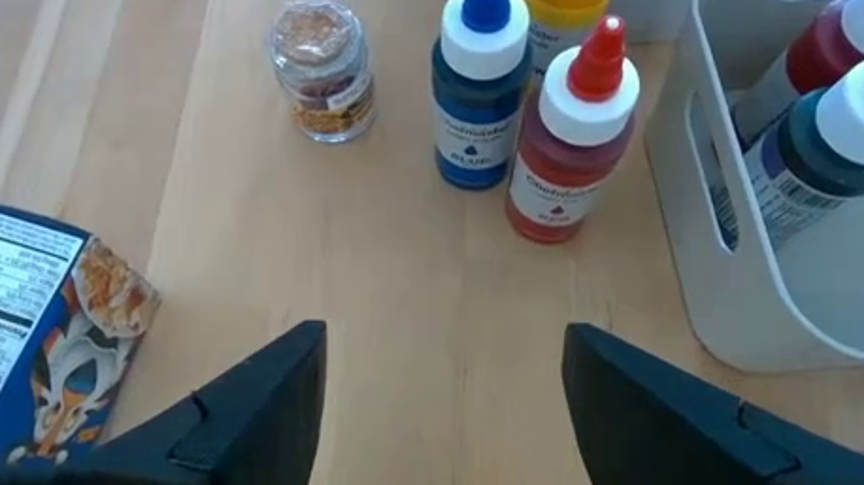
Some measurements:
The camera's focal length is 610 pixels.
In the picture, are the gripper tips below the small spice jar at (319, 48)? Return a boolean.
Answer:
True.
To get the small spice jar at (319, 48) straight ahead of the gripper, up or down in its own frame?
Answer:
Up.
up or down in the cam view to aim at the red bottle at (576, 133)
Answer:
Up.
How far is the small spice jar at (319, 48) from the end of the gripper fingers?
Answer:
Roughly 6.4 inches.
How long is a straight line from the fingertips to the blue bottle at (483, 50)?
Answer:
Roughly 4.4 inches.
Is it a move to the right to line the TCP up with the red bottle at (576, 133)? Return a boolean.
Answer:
True
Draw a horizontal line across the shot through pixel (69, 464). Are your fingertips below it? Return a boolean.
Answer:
False.
